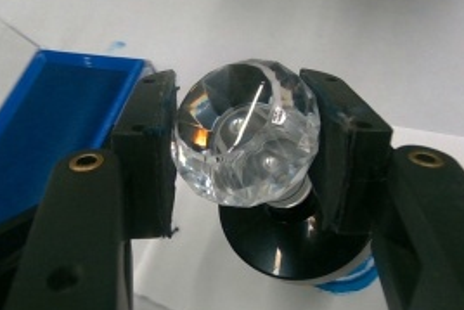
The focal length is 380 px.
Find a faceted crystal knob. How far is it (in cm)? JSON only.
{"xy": [246, 129], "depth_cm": 6.9}
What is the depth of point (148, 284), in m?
0.164
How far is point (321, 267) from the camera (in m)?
0.087
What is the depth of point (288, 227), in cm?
8.9
